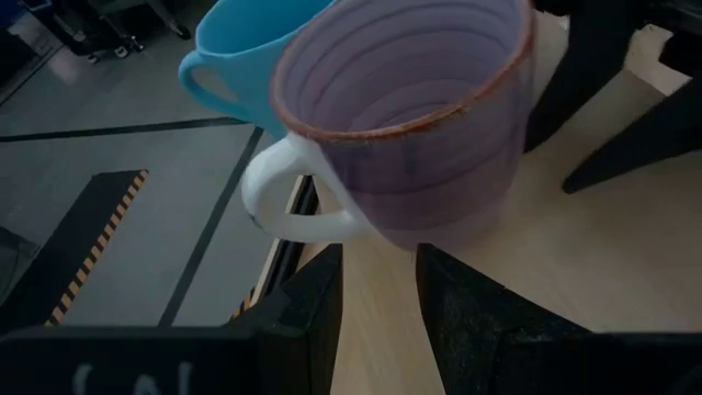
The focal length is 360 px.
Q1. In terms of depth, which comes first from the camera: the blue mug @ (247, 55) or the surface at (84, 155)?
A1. blue mug @ (247, 55)

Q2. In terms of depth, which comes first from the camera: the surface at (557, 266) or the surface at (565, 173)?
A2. surface at (557, 266)

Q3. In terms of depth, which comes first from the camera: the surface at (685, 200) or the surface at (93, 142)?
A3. surface at (685, 200)

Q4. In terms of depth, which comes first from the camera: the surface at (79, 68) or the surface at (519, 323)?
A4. surface at (519, 323)

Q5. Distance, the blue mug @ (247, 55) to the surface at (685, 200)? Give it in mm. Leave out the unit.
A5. 198

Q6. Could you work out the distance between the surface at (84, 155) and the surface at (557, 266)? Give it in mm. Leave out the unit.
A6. 2922

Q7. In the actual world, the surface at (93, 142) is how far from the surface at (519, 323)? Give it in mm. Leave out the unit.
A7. 3015

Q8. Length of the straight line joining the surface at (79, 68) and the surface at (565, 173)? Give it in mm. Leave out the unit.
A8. 4310

